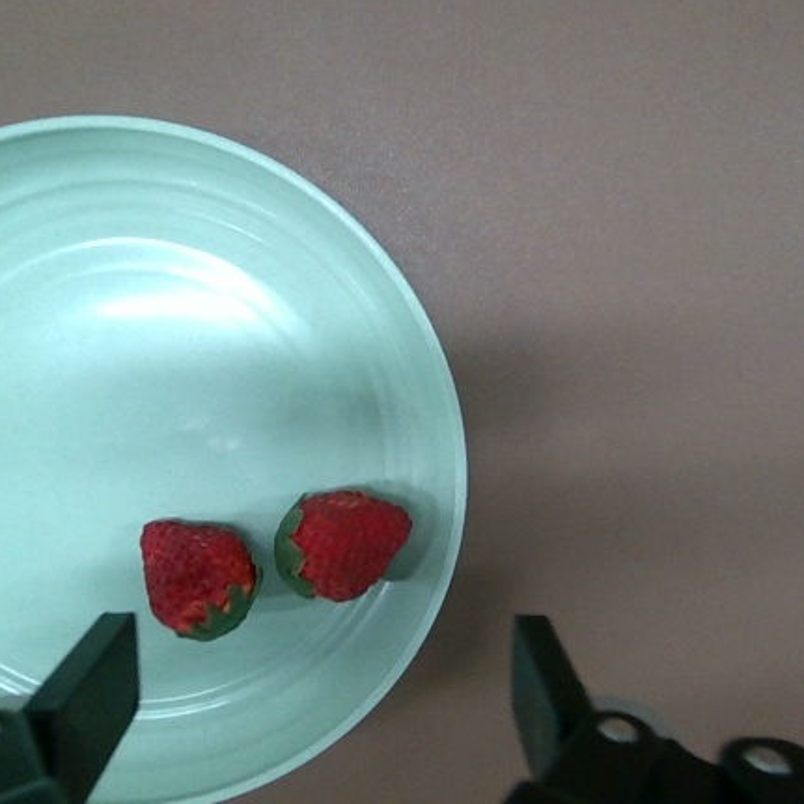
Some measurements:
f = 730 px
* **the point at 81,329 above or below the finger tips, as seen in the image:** Above.
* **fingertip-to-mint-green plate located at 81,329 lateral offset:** Left: 75 millimeters.
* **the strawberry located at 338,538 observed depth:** 200 millimeters.
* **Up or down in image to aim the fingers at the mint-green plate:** Up.
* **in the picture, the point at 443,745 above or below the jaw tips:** Below.
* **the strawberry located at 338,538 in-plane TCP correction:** Right: 1 millimeter, up: 11 millimeters.
